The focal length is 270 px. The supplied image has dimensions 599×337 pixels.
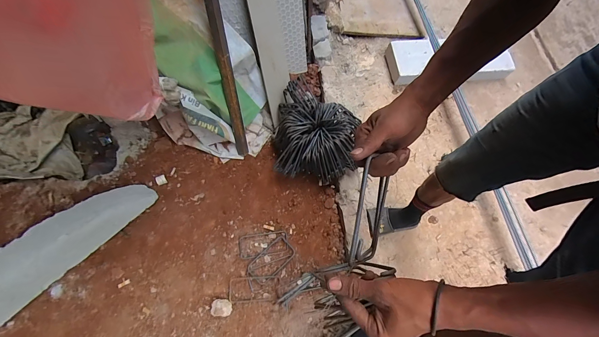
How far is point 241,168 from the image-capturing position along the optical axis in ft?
3.113

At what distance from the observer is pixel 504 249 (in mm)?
1080

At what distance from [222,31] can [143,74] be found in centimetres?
53.7

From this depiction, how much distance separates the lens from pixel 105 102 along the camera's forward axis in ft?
1.057

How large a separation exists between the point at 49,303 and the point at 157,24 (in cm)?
85.7

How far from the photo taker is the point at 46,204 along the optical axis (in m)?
0.882

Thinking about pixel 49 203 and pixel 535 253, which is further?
pixel 535 253

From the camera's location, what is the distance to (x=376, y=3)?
1.471m

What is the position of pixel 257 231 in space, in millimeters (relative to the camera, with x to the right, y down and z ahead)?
(-135, 200, 865)

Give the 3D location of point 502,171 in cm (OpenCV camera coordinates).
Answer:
(42.3, 0.5, 56.5)

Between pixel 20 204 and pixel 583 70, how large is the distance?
57.84 inches

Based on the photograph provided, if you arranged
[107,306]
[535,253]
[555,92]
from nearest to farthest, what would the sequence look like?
[555,92], [107,306], [535,253]

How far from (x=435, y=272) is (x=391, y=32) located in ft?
3.844

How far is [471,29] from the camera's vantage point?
34.0cm

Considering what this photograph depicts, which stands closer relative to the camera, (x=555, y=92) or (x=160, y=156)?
(x=555, y=92)

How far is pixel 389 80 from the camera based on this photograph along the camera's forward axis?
1.326 meters

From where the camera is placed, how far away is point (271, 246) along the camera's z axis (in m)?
0.855

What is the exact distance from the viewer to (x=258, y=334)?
0.772 metres

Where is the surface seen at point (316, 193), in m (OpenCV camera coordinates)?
(0.058, 0.088, 0.942)

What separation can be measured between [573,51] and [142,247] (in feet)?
7.798

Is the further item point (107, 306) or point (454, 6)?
point (454, 6)

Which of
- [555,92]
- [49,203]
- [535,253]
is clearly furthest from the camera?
[535,253]

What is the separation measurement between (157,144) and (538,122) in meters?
1.081
